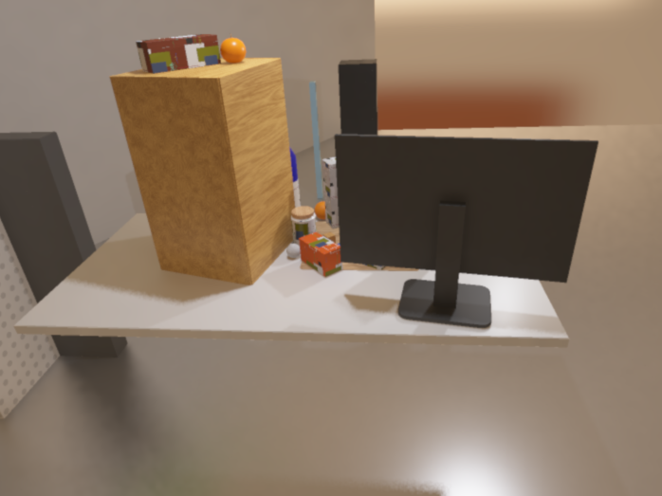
I'm trying to tell which is farther from the camera, the monitor at pixel [461, 213] or the jar at pixel [303, 222].
The jar.
Tell me how far into the scene the spot at pixel [583, 347] sits, measured from the camera. Give it in metres.
2.25m.
I need to know: is the spot at pixel [420, 184] nearer the camera than the spot at pixel [73, 398] is?
Yes.
The spot at pixel [195, 303] and the spot at pixel [284, 243]: how much farther off is the second one, in metres?
0.22m.
depth of the box at pixel [321, 253]
Give it in metres.
1.27m.
depth of the spot at pixel [308, 261]
Give it in metres.
1.35m.
what is distance between the box at pixel [321, 253] and the monitor at pixel [461, 213]
Give it in metres.
0.42m.
